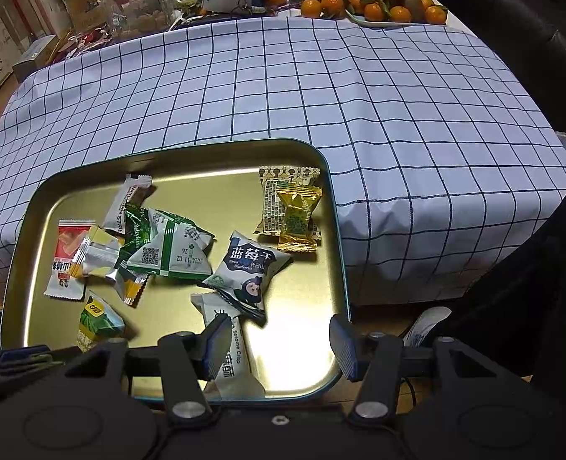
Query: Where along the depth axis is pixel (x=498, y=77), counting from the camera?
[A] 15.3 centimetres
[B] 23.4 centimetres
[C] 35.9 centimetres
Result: C
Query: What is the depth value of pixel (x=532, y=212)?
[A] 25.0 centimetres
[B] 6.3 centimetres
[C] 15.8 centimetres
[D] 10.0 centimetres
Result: A
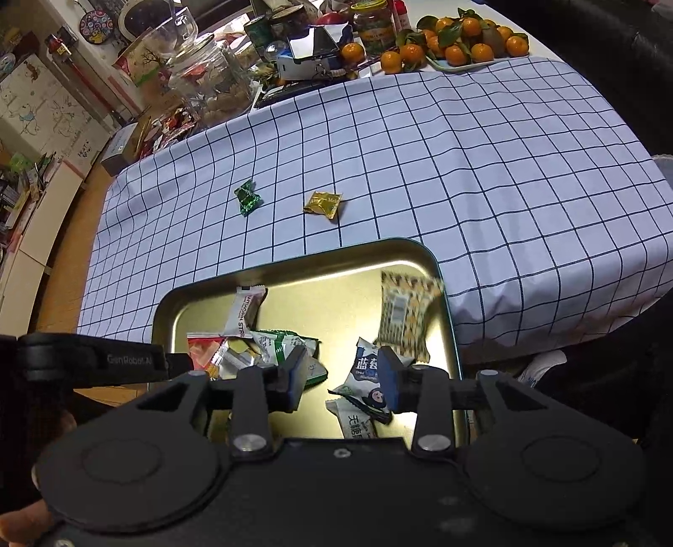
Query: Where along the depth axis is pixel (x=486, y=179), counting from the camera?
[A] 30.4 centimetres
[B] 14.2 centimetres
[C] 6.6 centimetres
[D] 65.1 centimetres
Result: A
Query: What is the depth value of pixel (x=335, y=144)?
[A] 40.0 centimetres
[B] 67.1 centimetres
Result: A
